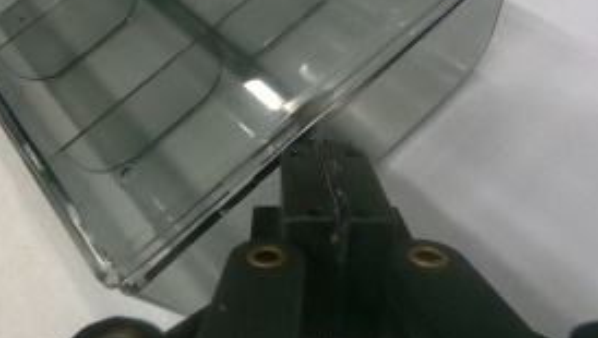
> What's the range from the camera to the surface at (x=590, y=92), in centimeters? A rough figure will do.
Roughly 14 centimeters
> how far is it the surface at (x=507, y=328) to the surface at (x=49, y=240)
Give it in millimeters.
Roughly 144 millimeters
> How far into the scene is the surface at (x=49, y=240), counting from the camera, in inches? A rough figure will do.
Roughly 6 inches
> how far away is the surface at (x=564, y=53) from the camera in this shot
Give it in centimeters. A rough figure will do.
Roughly 15 centimeters
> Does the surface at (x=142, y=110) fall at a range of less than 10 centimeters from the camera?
No
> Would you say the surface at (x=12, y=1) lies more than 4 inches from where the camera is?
Yes
